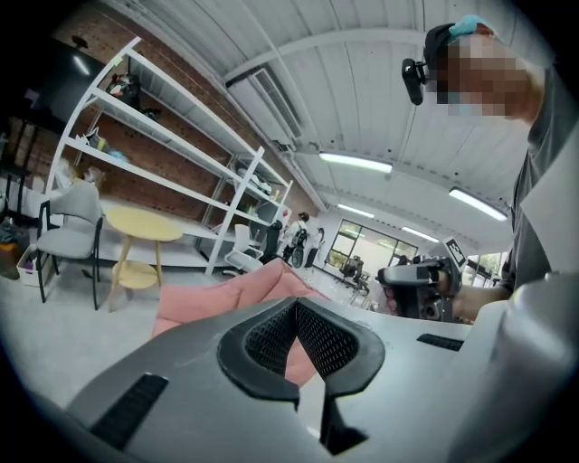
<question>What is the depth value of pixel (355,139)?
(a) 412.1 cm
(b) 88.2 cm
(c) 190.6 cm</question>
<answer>c</answer>
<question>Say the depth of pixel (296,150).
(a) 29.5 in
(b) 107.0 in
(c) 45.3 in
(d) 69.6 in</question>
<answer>b</answer>
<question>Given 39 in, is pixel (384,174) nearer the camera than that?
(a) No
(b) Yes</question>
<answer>a</answer>
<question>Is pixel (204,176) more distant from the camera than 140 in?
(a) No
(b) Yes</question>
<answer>a</answer>
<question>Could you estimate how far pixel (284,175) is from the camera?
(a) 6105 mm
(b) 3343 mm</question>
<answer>b</answer>
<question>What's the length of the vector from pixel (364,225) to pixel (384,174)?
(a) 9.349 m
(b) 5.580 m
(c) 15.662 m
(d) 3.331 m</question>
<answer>d</answer>
